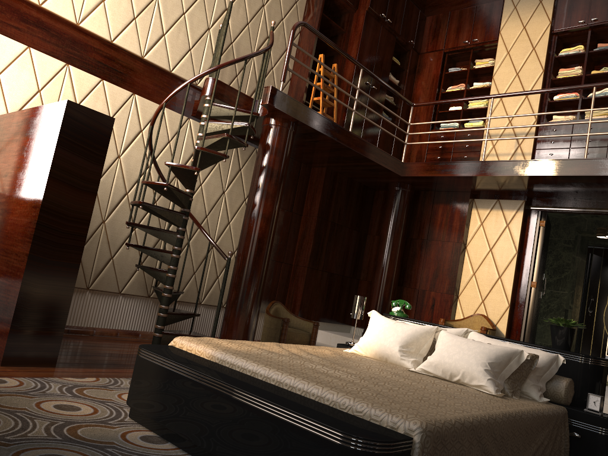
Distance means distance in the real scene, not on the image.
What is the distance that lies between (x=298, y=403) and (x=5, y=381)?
1.63 m

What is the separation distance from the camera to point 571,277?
22.5ft

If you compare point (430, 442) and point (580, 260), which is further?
point (580, 260)

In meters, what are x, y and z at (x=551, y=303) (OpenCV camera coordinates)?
(3.25, 0.98, 6.90)

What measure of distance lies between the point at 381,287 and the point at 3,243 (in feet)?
13.5

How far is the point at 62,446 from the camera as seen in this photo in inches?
75.3

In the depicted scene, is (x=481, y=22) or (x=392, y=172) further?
(x=481, y=22)

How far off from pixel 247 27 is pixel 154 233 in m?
2.56

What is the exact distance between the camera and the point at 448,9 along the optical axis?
748 cm

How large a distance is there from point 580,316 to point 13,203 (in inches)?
264

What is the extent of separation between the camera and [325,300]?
6442 millimetres

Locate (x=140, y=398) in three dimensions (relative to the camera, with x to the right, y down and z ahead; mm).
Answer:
(-725, 756, 2333)

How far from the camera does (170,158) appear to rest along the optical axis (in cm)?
500

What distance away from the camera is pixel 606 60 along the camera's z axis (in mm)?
5916

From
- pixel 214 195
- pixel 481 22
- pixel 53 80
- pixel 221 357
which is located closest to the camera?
pixel 221 357

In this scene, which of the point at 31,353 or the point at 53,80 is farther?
the point at 53,80

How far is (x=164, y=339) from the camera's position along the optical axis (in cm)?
440

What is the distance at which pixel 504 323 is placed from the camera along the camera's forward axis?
5.68 metres

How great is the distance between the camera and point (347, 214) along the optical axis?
6651 millimetres

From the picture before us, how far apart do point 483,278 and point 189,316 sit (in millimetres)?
3293

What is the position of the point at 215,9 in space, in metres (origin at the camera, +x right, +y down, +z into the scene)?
(-0.88, -2.19, 5.27)

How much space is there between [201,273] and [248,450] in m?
3.63

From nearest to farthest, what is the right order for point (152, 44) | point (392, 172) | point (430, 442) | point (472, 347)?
point (430, 442) < point (472, 347) < point (152, 44) < point (392, 172)
